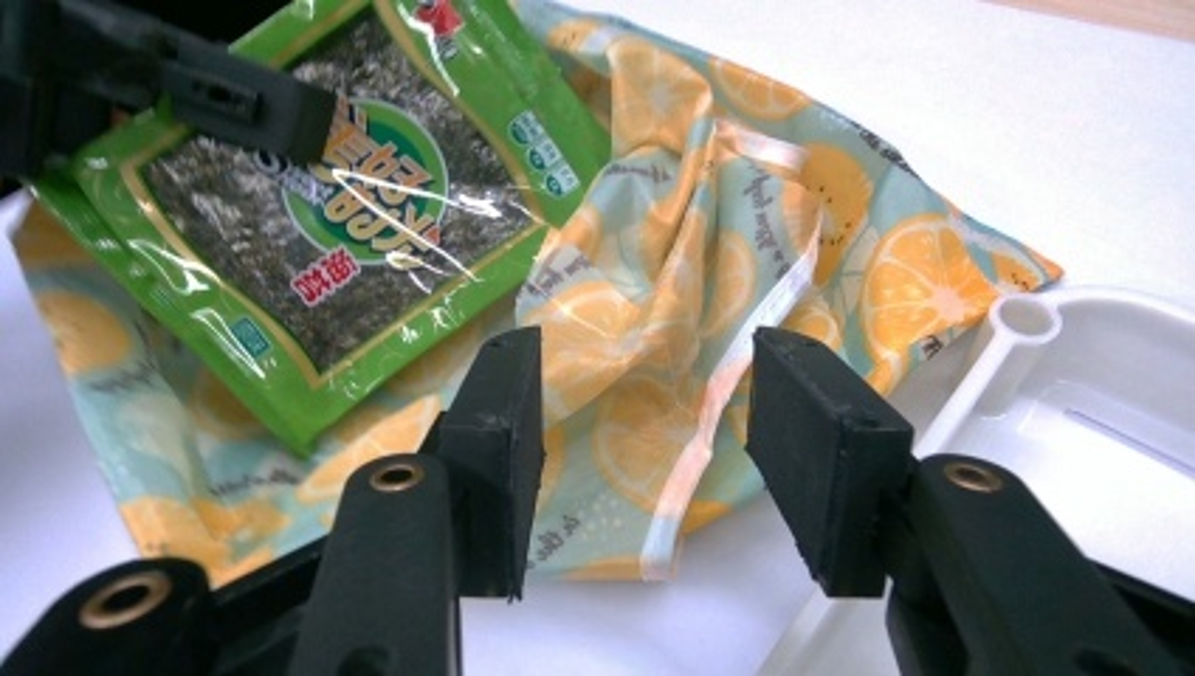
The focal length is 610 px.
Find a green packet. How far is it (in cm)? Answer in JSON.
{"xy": [314, 268], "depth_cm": 19.6}
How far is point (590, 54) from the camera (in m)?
0.211
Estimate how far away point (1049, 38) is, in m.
0.290
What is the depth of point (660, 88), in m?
0.205
